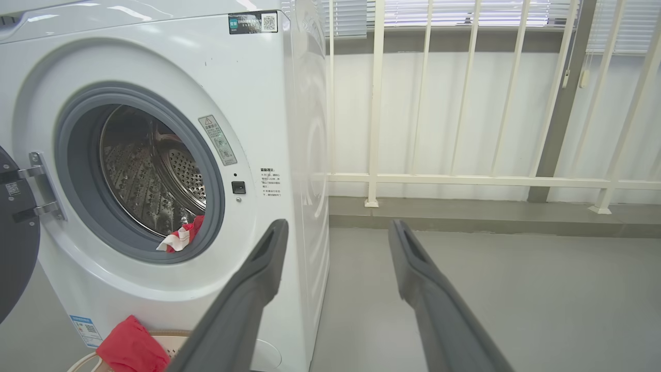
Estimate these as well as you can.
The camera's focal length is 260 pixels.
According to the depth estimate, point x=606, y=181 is 1097 mm from the camera.
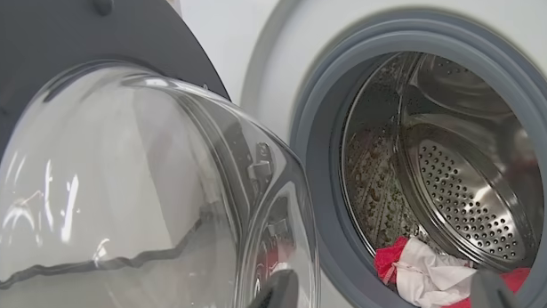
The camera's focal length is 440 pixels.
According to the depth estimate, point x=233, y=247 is 278 mm from the camera.
